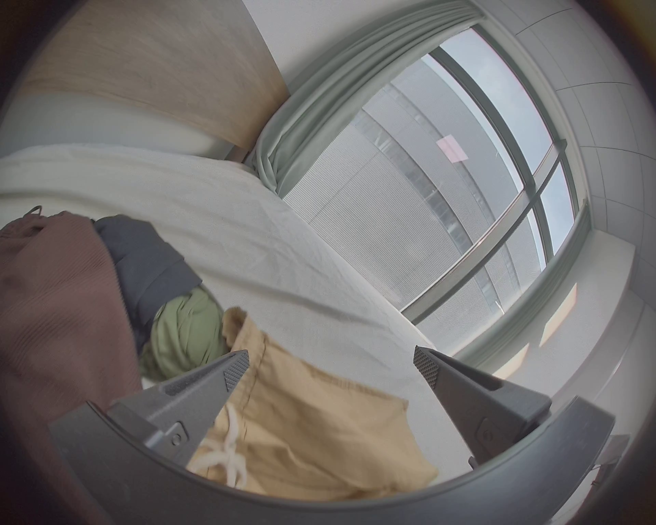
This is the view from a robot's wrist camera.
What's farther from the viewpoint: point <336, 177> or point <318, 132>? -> point <336, 177>
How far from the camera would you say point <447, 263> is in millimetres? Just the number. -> 1231
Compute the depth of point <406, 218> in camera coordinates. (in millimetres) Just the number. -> 1125
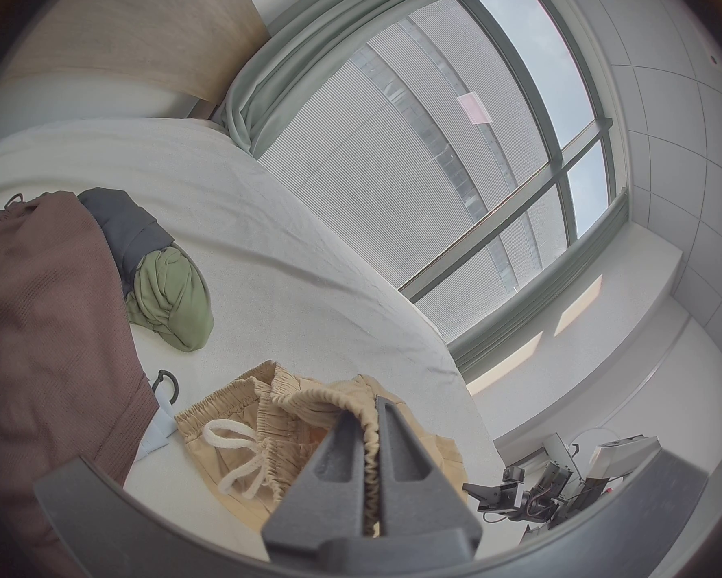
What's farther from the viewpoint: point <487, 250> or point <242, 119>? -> point <487, 250>
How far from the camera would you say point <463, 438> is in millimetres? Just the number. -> 600
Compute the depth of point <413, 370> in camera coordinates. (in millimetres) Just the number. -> 681
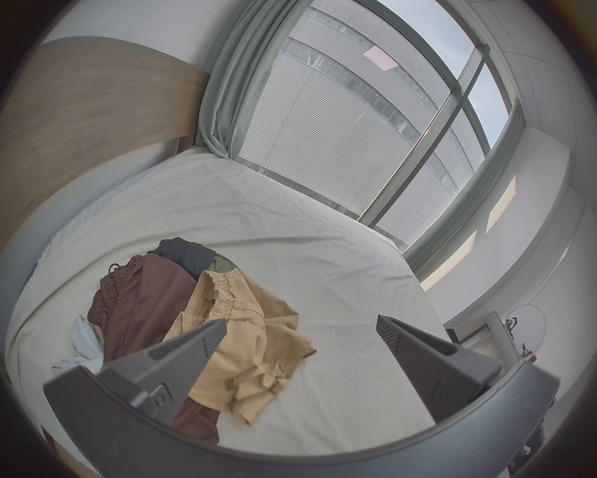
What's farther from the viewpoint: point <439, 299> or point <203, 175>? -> point <439, 299>
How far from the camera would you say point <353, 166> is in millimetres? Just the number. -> 1241
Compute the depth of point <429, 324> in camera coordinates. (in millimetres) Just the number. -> 737
